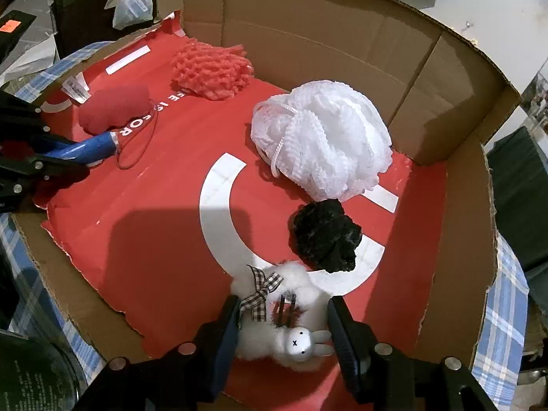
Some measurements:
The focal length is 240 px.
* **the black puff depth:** 0.130m
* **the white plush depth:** 0.111m
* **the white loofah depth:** 0.130m
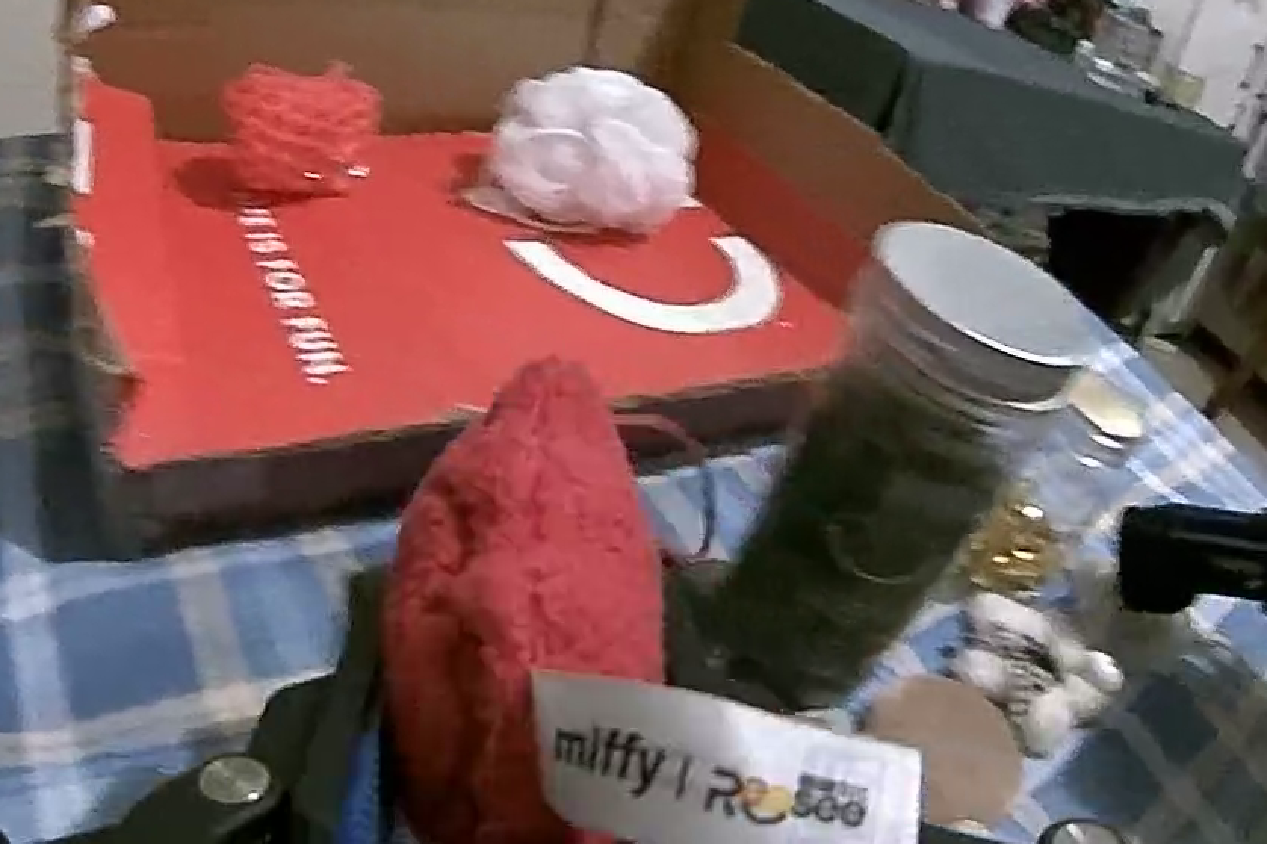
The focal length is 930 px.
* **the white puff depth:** 0.409m
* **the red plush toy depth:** 0.083m
